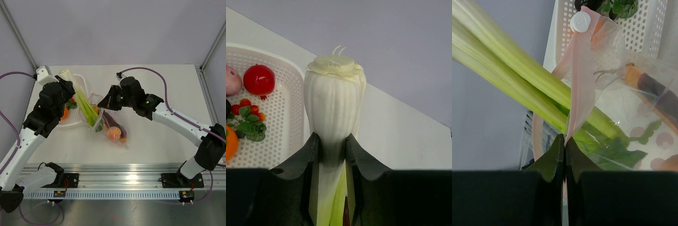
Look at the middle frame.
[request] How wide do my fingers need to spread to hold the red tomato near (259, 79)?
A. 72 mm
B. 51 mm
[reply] A
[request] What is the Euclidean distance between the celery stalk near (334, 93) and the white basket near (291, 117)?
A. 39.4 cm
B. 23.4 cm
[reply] A
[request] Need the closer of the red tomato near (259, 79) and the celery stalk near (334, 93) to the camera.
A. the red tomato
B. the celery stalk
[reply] B
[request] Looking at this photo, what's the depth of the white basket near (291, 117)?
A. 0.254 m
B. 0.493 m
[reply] B
